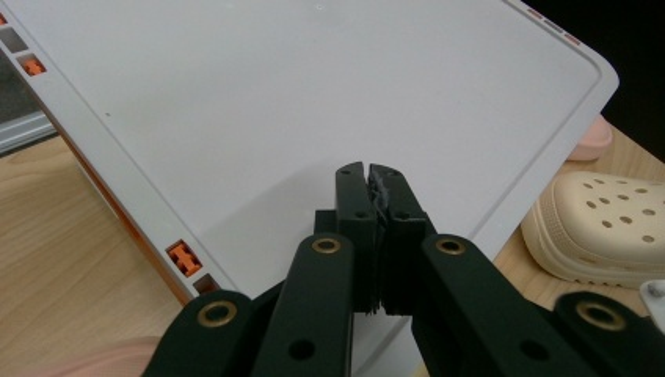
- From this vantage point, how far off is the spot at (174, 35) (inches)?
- Estimated at 5.2 in.
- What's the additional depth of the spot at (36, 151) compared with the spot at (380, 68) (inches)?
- 4.7 in behind.
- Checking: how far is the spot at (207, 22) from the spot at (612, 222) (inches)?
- About 13.1 in apart.
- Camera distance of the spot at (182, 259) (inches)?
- That's 3.5 in.
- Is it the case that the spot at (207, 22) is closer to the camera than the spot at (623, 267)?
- Yes.
